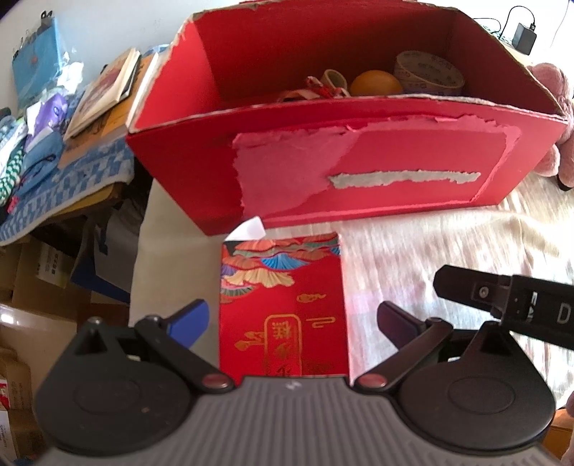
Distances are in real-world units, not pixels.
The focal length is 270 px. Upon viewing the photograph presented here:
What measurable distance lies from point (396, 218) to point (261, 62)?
0.741ft

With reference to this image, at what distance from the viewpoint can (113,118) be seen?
326 millimetres

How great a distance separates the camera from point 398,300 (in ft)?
0.647

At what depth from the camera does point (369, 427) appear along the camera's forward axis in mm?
43

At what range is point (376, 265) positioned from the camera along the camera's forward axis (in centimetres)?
20.9

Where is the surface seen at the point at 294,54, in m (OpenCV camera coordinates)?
(-0.001, -0.208, 0.250)

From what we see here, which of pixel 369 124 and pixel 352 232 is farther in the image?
pixel 352 232

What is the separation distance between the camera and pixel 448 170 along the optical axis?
162mm

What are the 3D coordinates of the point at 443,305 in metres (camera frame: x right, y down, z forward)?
(0.121, 0.056, 0.191)

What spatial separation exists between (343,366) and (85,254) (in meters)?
0.881

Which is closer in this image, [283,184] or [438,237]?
[283,184]

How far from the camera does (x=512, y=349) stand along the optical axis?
0.061m

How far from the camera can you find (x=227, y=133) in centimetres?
12.1

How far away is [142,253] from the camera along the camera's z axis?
0.779 ft

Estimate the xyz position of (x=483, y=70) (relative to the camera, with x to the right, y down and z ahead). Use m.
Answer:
(0.193, -0.172, 0.181)

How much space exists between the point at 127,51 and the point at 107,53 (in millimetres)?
216

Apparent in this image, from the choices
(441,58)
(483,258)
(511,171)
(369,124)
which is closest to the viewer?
(369,124)

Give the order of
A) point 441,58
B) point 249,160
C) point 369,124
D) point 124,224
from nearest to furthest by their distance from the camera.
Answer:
point 369,124 < point 249,160 < point 441,58 < point 124,224

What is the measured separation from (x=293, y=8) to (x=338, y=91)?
0.353ft

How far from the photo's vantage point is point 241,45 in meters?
0.230

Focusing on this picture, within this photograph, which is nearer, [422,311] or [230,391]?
[230,391]

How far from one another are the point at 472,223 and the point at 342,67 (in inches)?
8.99

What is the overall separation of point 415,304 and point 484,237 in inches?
3.96
